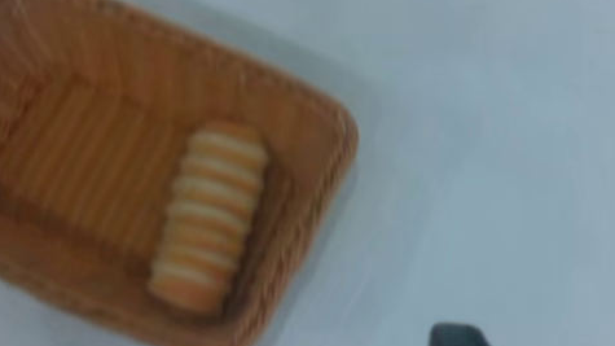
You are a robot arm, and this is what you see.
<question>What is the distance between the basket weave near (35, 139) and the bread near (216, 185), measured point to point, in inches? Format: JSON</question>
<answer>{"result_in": 6.5}</answer>
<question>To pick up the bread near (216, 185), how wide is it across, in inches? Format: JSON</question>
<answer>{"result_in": 2.3}</answer>
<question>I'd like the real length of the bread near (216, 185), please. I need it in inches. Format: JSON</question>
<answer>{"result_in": 5.5}</answer>
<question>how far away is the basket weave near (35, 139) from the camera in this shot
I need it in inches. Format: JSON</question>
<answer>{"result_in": 24.3}</answer>
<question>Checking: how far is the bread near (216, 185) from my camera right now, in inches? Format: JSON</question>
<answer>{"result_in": 21.8}</answer>
